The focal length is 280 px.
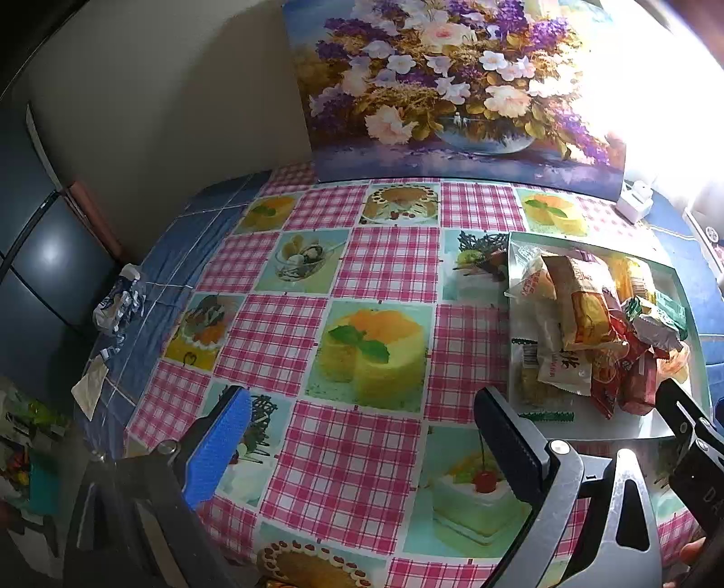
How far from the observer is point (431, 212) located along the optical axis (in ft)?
1.234

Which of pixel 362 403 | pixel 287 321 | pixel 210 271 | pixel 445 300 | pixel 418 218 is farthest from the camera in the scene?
pixel 210 271

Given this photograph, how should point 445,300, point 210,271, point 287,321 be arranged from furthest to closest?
point 210,271, point 287,321, point 445,300

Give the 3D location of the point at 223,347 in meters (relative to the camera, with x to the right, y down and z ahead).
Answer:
(-0.174, 0.047, 0.320)

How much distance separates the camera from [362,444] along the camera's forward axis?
0.737ft

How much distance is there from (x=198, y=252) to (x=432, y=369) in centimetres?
47.1

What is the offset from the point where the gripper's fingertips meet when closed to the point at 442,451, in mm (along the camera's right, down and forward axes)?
(69, 84, 76)

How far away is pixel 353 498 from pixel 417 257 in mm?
275

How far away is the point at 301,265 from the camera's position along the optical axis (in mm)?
373

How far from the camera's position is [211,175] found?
653 mm

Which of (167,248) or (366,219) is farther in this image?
(167,248)

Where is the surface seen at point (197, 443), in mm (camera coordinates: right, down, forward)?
(-51, 41, 68)

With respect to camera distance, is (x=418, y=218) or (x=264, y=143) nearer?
(x=418, y=218)

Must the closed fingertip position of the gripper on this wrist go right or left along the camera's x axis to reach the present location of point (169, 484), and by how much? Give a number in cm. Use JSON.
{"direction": "left", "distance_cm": 5.0}

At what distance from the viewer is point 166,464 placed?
0.056m

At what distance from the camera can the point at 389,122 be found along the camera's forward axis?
38.7 cm

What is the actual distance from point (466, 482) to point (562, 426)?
0.098 meters

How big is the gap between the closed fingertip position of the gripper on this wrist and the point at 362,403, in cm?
12.8

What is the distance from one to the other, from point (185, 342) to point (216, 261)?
160 millimetres

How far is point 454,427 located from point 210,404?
10.37 inches

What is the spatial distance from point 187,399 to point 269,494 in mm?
166

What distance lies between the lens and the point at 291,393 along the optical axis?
26.8 cm

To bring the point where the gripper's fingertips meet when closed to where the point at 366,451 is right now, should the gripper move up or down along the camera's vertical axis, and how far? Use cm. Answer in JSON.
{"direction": "down", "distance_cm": 8.8}

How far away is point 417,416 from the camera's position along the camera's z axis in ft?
0.753

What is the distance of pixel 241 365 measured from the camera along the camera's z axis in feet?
0.982

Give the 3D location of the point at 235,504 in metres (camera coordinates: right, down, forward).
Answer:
(-0.122, 0.190, 0.202)
